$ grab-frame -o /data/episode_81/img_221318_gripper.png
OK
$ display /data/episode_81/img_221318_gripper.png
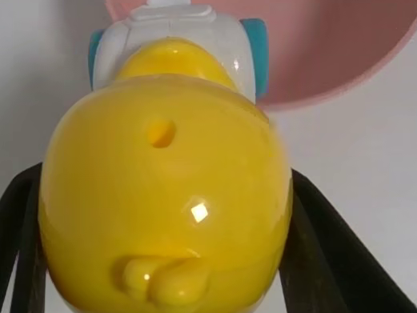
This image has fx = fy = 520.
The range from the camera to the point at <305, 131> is 312 millimeters.
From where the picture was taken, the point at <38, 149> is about 308 millimeters away.
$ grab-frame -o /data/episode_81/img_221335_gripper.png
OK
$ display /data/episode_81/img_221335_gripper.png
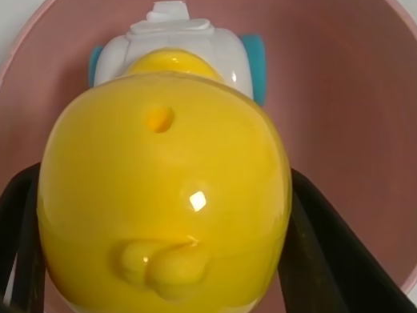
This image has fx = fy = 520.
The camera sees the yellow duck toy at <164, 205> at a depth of 91 millimeters.
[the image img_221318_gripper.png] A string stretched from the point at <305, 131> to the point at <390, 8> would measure 80 millimeters.
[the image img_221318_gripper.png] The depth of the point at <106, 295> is 95 millimeters.
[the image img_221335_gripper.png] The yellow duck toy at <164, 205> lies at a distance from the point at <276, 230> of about 25 millimeters.
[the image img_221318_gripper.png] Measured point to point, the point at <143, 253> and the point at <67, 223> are 17 millimeters apart.
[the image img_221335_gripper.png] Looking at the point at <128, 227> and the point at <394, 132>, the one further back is the point at <394, 132>.
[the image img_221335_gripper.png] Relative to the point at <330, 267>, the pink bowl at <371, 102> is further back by 94 millimeters.
